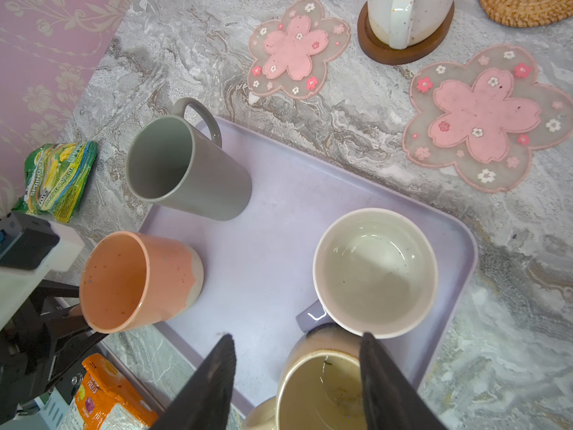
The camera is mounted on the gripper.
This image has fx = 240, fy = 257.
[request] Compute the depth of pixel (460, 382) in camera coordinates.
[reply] ~21 cm.
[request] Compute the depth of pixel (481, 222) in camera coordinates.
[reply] ~23 cm.
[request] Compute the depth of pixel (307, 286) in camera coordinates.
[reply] ~27 cm.
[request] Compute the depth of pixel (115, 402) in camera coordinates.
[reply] ~30 cm.
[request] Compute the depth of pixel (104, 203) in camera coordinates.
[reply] ~41 cm.
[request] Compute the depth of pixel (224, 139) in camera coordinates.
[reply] ~35 cm.
